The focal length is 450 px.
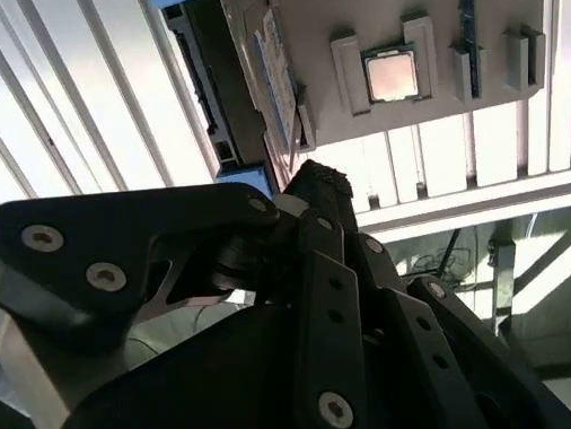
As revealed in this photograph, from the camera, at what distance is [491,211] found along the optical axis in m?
0.372

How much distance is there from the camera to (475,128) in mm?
336

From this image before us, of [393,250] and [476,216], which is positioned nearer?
[476,216]

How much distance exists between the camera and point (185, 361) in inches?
2.73

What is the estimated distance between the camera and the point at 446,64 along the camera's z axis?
30.1 centimetres

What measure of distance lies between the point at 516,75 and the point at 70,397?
1.033ft

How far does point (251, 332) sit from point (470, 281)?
154.8 centimetres

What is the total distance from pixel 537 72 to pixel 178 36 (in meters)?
0.236

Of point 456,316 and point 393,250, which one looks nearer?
point 456,316

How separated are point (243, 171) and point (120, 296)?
120 millimetres

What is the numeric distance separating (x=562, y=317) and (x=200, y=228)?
180.8 cm

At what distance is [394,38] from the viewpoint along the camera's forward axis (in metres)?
0.296

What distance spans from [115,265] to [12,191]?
1.216 feet

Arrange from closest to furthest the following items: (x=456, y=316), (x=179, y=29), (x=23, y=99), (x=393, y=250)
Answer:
(x=456, y=316)
(x=179, y=29)
(x=23, y=99)
(x=393, y=250)

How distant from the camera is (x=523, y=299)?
152.0cm

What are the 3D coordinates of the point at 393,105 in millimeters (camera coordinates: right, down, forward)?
(77, -78, 318)

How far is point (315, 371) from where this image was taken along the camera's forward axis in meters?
0.068

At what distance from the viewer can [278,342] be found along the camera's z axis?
82 millimetres

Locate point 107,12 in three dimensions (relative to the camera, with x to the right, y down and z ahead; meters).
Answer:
(-0.120, -0.137, 0.304)

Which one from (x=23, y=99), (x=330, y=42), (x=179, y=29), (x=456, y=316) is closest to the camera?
(x=456, y=316)

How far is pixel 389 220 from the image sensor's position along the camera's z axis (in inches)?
15.18

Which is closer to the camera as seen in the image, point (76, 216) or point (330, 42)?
point (76, 216)

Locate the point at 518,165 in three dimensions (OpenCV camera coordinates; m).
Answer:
(0.187, -0.039, 0.355)
